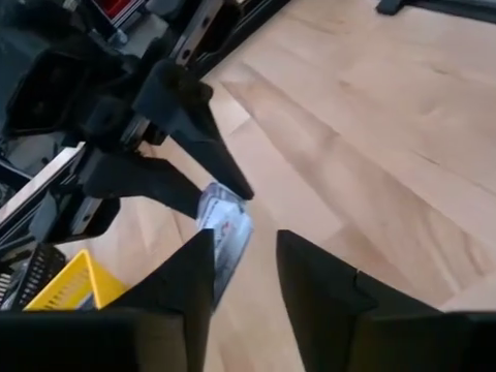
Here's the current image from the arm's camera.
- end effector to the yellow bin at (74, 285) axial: 20 cm.
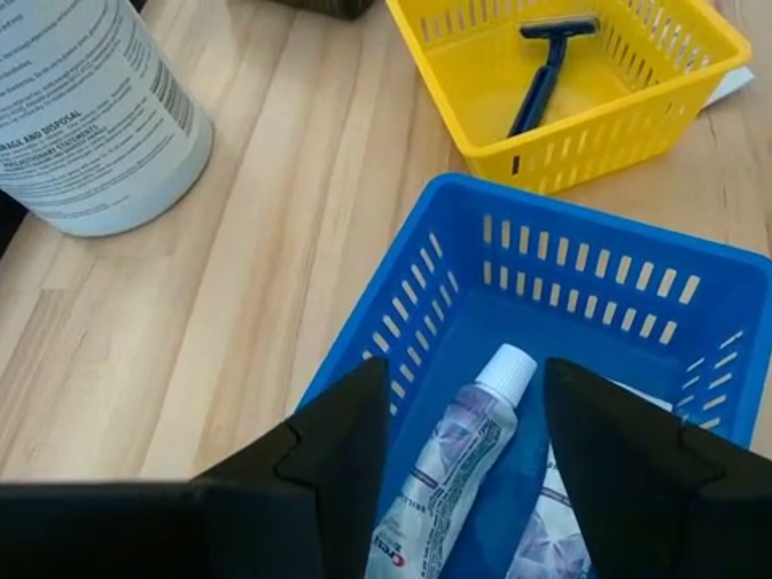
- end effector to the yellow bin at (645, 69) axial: 17 cm.
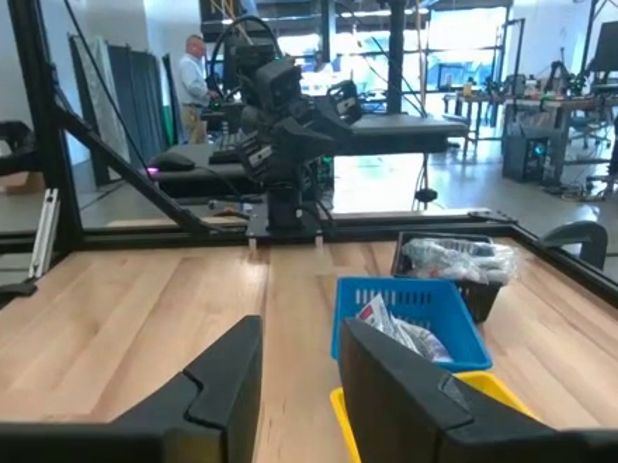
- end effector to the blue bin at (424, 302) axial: 30 cm.
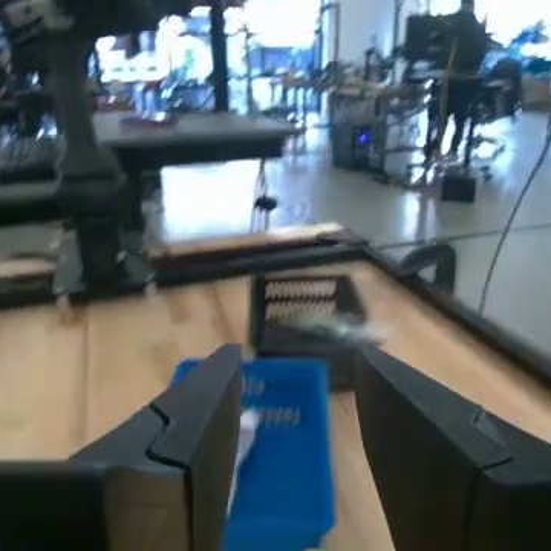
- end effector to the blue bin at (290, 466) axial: 19 cm.
